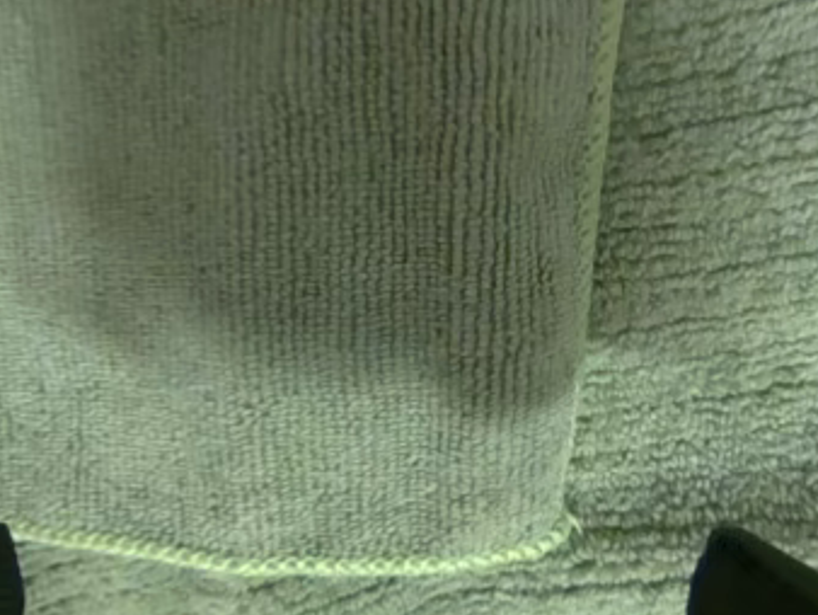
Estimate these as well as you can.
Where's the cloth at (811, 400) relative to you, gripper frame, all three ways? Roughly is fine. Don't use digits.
Right: seventy-five millimetres; up: two millimetres; forward: thirty-three millimetres

